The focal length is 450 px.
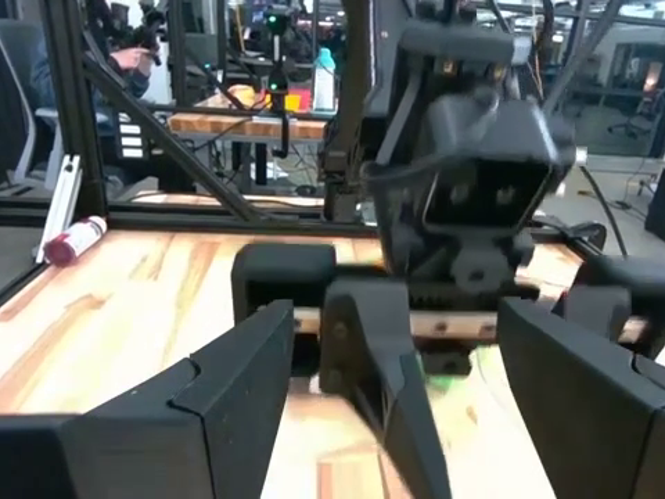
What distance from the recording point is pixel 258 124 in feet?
5.20

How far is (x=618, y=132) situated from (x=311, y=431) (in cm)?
547.2

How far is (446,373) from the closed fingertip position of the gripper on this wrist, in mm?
113

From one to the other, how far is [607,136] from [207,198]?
16.964 ft

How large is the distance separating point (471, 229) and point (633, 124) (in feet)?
18.19

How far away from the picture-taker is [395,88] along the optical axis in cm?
21.6

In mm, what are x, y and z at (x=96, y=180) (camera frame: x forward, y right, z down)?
(638, -322, -94)

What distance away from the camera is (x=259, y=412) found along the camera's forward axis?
0.08m

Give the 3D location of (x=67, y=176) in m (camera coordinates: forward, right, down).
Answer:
(0.615, -0.348, -0.096)

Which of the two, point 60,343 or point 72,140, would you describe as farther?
point 72,140

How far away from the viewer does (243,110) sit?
5.526 ft

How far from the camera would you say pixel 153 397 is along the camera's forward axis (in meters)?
0.07

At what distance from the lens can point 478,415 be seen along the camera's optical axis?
36.2 centimetres

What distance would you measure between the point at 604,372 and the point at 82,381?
41.3cm

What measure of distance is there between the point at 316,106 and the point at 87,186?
1.27 metres

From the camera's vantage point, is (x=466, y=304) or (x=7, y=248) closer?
(x=466, y=304)

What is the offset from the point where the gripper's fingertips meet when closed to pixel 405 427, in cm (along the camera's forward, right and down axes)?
(3.2, 0.5, 3.8)

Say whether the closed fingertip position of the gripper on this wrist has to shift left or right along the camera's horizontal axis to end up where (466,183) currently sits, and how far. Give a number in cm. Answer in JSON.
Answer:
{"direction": "right", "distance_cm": 3.3}

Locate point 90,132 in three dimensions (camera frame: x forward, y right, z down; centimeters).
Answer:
(61.7, -32.0, -15.6)

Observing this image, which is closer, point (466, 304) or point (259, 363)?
point (259, 363)

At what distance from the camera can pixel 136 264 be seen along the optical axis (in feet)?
1.90

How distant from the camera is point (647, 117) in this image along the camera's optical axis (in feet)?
14.70

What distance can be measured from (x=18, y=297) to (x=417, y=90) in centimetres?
48.9

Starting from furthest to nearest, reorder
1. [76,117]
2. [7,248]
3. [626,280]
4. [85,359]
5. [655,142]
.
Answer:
[655,142]
[7,248]
[76,117]
[85,359]
[626,280]

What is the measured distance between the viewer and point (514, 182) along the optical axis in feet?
0.55

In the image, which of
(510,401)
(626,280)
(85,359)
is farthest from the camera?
(85,359)

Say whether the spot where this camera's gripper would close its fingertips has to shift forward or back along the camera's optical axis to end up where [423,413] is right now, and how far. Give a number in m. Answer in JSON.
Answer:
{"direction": "forward", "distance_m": 0.034}
